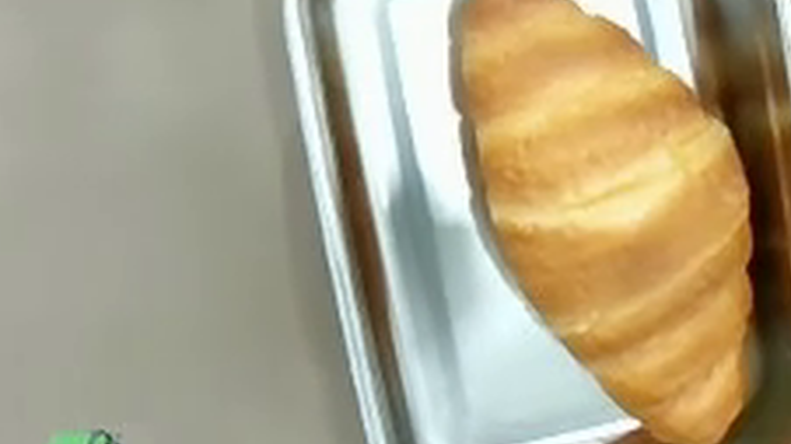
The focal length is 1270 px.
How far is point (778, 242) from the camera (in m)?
0.341
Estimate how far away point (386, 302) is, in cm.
36.6
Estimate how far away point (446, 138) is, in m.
0.365
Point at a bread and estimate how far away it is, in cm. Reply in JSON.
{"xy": [610, 176], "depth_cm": 32.2}
